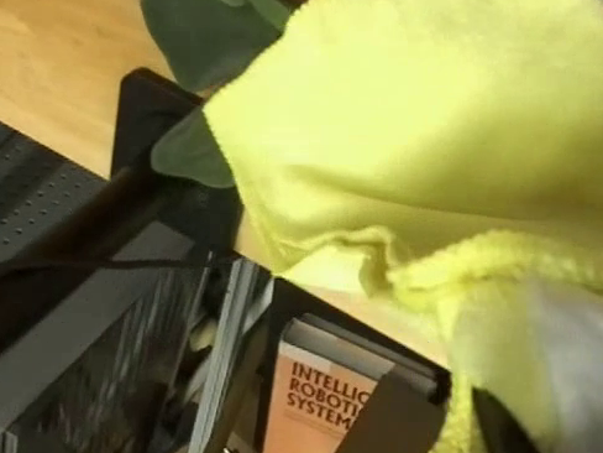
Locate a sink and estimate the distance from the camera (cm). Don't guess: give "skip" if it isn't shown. skip
